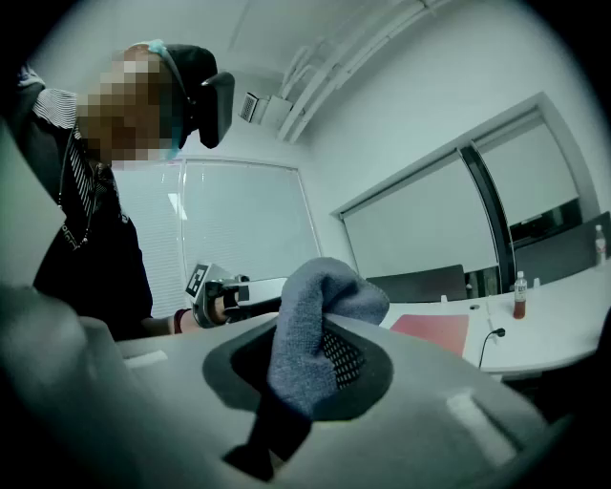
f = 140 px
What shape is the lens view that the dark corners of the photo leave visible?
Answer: Roughly round
What's the distance from my viewpoint to the spot at [340, 343]?
Answer: ~71 mm
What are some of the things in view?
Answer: A person, a cloth, bottles, tables, a red mat and windows
distance from camera to the spot at [327, 346]?
Answer: ~81 mm
When you look at this photo, can you tell me which of the two, the spot at [299, 373] or the grey-blue cloth located at [320, 307], is positioned farther away from the camera that took it?
Answer: the grey-blue cloth located at [320, 307]
Does the spot at [304, 318] lie farther from the camera than the spot at [217, 318]? (yes/no)
Answer: no
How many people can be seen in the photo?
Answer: One
